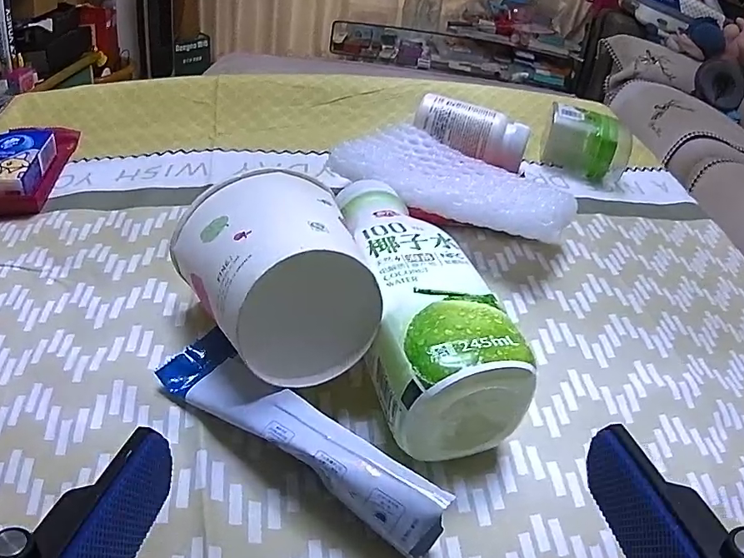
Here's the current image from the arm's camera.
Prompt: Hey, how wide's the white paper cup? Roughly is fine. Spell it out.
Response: Six centimetres

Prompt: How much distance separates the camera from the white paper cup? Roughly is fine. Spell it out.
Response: Seventeen centimetres

